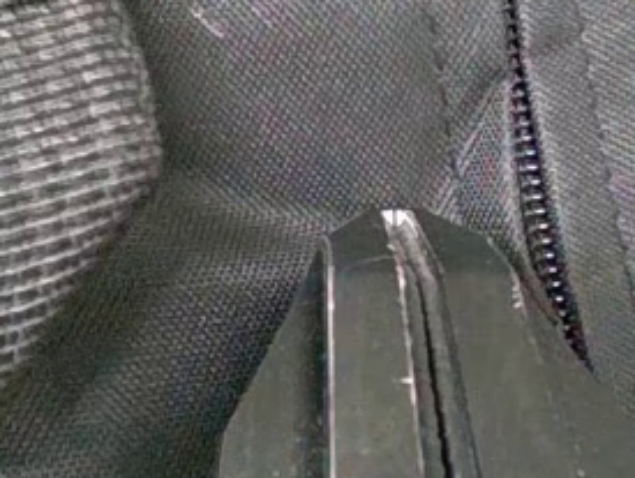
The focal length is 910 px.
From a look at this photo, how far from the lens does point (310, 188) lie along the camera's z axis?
0.325 feet

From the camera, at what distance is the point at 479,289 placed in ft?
0.246

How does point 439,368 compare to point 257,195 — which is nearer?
point 439,368

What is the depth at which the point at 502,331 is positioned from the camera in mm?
72

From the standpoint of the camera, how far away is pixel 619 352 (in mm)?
97

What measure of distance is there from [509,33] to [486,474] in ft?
0.171

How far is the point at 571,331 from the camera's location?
3.81 inches

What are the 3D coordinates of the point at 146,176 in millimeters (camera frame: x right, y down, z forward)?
(-15, -5, 80)

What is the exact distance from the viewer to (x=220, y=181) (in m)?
0.097

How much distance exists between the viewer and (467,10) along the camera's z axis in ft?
0.318

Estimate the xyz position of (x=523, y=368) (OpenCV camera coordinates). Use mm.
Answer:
(15, 9, 69)

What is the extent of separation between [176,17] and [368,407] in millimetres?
49

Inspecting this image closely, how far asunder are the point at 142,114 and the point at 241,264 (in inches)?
0.88

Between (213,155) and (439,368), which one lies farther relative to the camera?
(213,155)

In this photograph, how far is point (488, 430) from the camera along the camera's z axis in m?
0.065

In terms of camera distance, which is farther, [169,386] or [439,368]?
[169,386]

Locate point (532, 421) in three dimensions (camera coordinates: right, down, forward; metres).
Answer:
(0.015, 0.013, 0.066)

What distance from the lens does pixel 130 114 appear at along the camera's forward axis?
0.258ft

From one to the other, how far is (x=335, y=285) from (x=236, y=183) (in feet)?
0.089

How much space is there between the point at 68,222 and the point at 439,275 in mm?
31

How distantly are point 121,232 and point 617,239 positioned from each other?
2.04 inches
